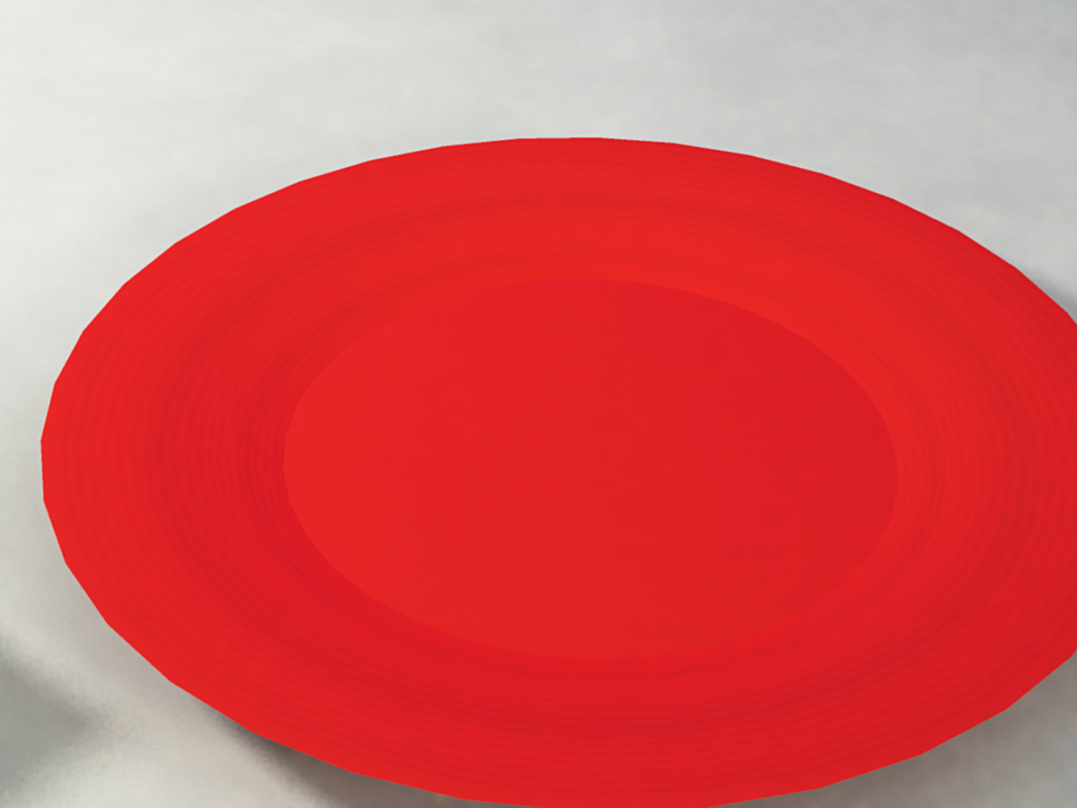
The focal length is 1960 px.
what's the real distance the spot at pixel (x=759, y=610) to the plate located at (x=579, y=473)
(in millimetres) 58 millimetres
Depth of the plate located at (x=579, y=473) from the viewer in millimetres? 440 millimetres
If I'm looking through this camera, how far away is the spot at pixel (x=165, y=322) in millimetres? 467 millimetres
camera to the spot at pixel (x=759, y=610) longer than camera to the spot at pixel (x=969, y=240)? no
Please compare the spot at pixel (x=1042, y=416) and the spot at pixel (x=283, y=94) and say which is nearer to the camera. the spot at pixel (x=1042, y=416)
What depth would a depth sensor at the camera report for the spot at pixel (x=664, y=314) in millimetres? 491 millimetres
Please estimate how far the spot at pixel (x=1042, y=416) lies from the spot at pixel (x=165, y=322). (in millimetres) 205 millimetres
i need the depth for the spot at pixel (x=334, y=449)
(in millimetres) 445 millimetres
